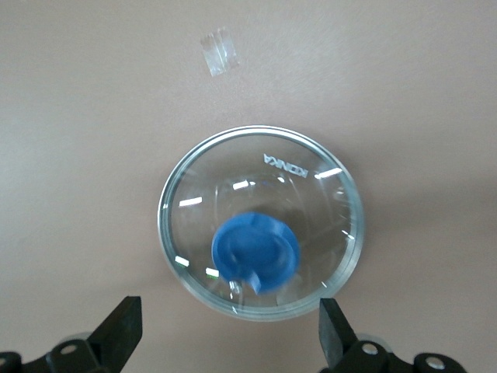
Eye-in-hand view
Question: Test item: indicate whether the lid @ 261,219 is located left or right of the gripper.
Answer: right

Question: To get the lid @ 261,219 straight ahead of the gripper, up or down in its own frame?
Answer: up

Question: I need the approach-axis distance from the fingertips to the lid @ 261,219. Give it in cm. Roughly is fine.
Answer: ~8 centimeters

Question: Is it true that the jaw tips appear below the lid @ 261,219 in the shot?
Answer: yes

